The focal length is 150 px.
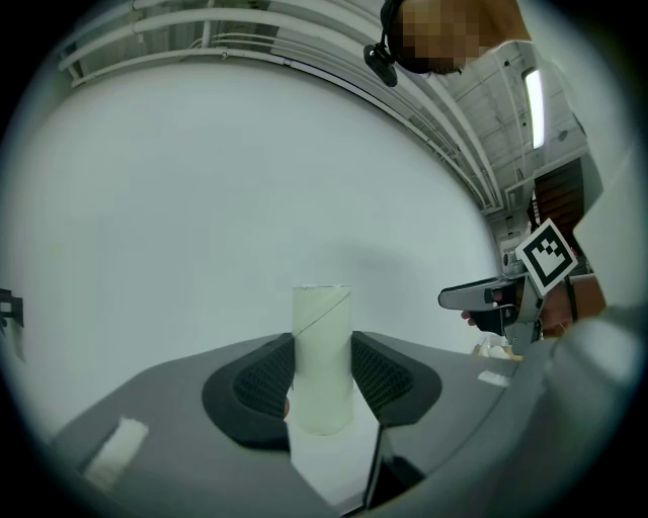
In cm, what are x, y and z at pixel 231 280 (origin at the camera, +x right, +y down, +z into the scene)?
(-19.4, 4.8, 28.6)

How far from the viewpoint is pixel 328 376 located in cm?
9.9

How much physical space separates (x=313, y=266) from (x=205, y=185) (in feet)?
1.11

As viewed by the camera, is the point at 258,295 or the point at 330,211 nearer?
the point at 258,295

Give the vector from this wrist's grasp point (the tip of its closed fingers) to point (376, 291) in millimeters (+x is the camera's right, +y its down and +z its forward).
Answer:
(146, 50, 330)

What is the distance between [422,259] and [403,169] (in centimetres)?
52.7

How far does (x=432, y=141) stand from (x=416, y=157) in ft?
2.88

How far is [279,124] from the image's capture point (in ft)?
1.43

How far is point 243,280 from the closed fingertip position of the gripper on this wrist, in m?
0.26

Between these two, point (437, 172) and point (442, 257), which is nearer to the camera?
point (442, 257)

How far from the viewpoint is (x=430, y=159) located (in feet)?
3.74

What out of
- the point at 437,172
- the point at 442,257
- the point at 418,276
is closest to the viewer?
the point at 418,276

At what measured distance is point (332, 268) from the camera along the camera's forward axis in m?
0.39

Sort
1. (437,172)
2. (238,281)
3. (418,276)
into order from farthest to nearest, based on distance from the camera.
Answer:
(437,172)
(418,276)
(238,281)

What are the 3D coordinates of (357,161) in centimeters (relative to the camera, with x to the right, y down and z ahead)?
(13.6, -39.8, 55.9)

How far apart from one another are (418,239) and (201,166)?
32.38 inches

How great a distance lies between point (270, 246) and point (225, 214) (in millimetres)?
130

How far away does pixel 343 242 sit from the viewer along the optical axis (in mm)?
427

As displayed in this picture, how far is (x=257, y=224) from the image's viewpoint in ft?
1.09

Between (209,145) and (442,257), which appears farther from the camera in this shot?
(442,257)

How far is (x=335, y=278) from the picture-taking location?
0.39 meters

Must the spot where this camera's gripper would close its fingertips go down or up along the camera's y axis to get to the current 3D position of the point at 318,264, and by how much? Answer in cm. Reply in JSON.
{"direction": "up", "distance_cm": 3.6}

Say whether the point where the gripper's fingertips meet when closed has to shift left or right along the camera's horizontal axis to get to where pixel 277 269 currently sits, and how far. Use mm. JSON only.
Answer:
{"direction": "left", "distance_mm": 113}

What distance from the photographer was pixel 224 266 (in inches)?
11.22

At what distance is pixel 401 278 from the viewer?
0.50 meters

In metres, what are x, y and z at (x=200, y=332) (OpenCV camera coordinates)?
(-0.248, 0.150, 0.237)

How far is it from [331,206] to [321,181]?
0.302ft
